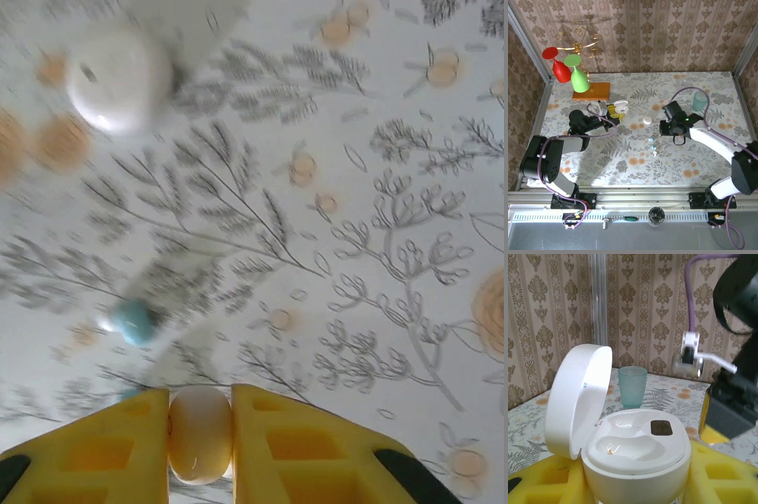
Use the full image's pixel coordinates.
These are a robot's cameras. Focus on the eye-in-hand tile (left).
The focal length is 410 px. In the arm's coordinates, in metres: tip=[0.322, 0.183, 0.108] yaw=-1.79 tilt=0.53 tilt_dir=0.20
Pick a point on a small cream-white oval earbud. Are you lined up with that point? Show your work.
Small cream-white oval earbud: at (199, 432)
Going straight down, the gripper lands at: (200, 408)
Offset right in the picture: about 0.003 m
Offset up in the picture: about 0.000 m
Picture right, in the arm's axes = (cos(yaw), sin(yaw)) = (cos(-1.79), sin(-1.79)) = (-0.217, -0.976)
Picture up, in the arm's axes = (-sin(yaw), cos(yaw)) = (0.976, -0.217)
Move = offset right * picture right + offset up * picture up = 0.003 * (-0.217, -0.976) + 0.000 * (0.976, -0.217) = (-0.001, -0.003) m
Target = tip + move = (0.322, 0.183) + (-0.001, -0.003) = (0.321, 0.180) m
Distance to move = sqrt((-0.001)^2 + (-0.003)^2) = 0.003 m
Lined up (within 0.02 m)? 0.003 < 0.02, so yes
